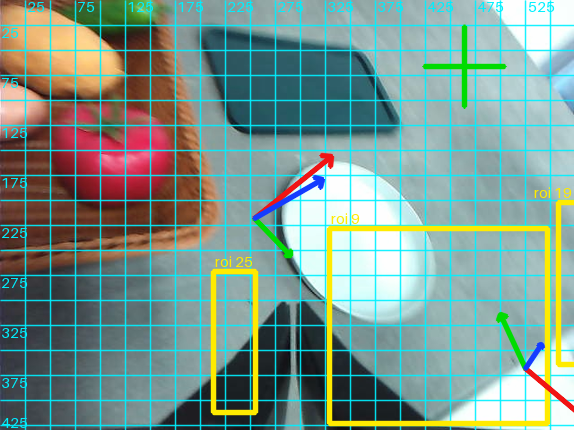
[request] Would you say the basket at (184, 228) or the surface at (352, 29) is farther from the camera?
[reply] surface at (352, 29)
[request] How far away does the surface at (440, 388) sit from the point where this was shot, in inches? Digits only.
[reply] 15.9
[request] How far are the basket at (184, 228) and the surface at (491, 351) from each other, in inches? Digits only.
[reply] 14.6
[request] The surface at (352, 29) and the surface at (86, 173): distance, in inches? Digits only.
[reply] 21.1
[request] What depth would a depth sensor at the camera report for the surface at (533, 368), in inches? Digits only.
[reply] 18.8
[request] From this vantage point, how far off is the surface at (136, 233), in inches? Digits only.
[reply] 13.2
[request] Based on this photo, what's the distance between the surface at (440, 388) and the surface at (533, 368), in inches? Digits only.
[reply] 6.0
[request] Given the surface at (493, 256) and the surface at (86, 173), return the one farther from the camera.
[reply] surface at (493, 256)
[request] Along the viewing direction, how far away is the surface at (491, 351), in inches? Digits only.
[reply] 18.1
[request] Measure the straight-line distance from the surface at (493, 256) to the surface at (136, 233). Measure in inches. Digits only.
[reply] 17.7
